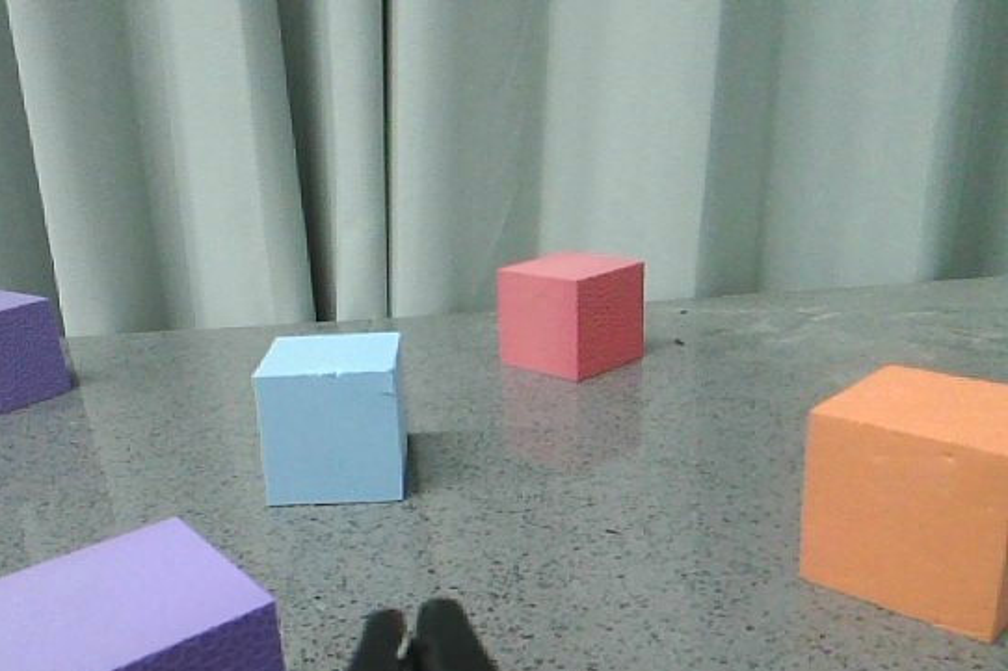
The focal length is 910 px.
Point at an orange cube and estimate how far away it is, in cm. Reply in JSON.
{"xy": [912, 499], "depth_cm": 28.0}
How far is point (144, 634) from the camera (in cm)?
20.6
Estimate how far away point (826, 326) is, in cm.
59.6
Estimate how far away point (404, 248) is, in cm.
68.5
